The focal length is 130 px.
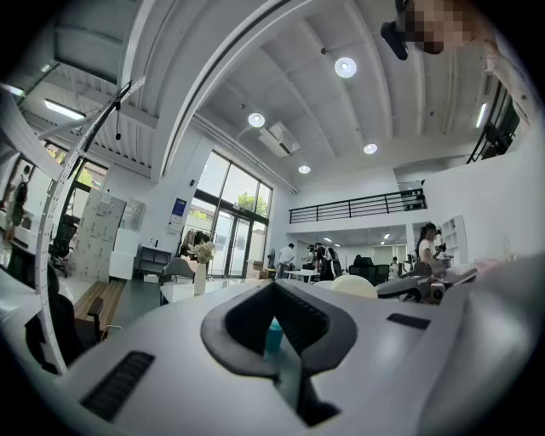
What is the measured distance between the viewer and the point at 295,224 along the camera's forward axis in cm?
625.0

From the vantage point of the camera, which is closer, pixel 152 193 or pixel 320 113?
pixel 152 193

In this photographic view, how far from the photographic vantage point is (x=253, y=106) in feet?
12.103

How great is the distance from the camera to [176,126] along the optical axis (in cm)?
133.1

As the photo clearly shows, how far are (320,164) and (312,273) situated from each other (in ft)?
18.359

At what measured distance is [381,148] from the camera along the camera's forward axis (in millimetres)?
4317

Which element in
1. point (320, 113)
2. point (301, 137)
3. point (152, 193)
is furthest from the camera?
point (301, 137)

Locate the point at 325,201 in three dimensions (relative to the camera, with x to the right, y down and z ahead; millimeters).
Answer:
(2499, -740, 5685)

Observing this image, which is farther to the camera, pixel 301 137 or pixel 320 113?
pixel 301 137

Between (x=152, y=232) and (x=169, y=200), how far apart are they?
3.126 ft

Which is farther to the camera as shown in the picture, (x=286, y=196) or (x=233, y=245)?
(x=286, y=196)

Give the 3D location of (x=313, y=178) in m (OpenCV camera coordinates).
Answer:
(2.254, -2.091, 6.566)

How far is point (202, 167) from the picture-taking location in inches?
144.54

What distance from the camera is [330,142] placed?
16.088 feet

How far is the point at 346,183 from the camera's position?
533.3 centimetres

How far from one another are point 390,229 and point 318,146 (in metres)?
4.834

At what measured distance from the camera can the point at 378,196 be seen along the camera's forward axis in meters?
4.173

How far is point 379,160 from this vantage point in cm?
452.2

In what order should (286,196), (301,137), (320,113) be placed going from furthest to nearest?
(286,196), (301,137), (320,113)

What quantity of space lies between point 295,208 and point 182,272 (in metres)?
5.766

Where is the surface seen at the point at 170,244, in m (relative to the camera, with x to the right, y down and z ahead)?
(-2.578, 0.704, 2.771)

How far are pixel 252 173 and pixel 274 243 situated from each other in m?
3.250

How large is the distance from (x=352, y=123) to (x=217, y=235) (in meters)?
6.463
